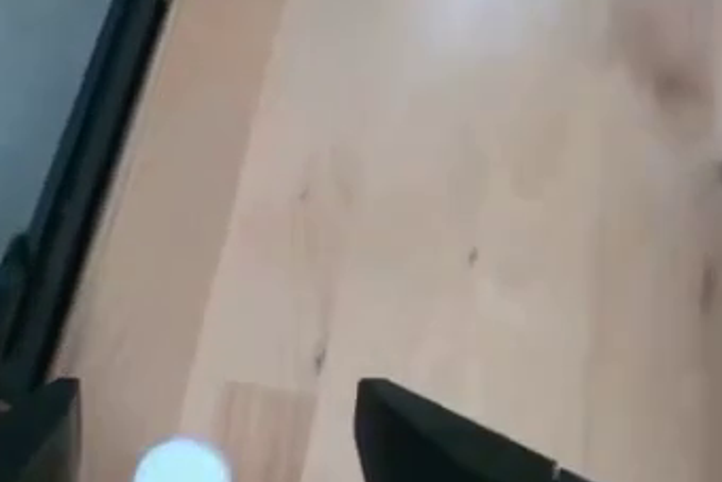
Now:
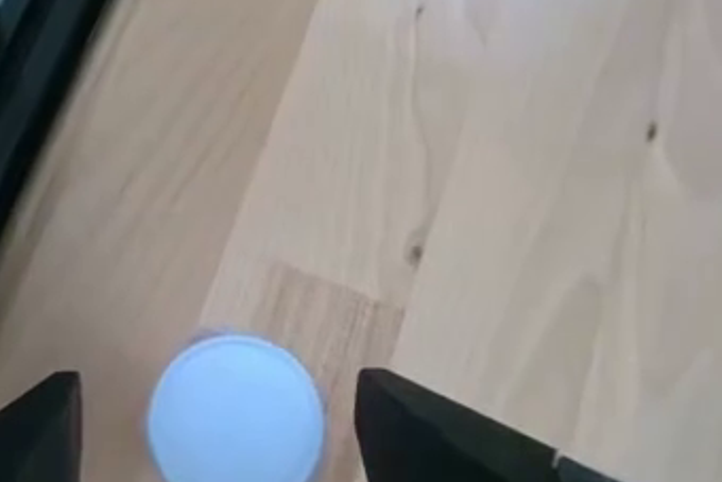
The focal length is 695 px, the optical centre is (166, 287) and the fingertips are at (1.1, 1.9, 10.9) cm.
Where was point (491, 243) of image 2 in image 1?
[369, 347]
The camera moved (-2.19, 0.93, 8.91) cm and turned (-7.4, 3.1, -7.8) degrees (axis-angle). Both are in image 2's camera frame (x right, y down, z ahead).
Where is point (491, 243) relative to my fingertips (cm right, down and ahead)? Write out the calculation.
In image 1: (369, 347)
Lens distortion: small
Without the rotation = (369, 347) rotated by (7.4, -3.1, 7.8) degrees = (324, 281)
Disparity in x = 324 - 491 = -167 px
Pixels from centre = 324 - 166 = 158 px
Depth = (focal length × move right - pixels from centre × move ahead) / disparity = (695 × (-2.19) - 158 × 8.91) / (-167) = (-1522.05 - 1407.78) / (-167) = -2929.83 / (-167) = 17.5 cm
Right of the camera = (x - centre x) × depth / focal length = (491 - 166) × 17.5 / 695 = 8.2 cm
Down from the camera = (y - centre y) × depth / focal length = (243 - 287) × 17.5 / 695 = -1.1 cm
From the fingertips = (right, down, depth) - fingertips = (8.2, -1.1, 17.5) - (1.1, 1.9, 10.9) = (7.1, -3.0, 6.6) cm
Between the fingers? no
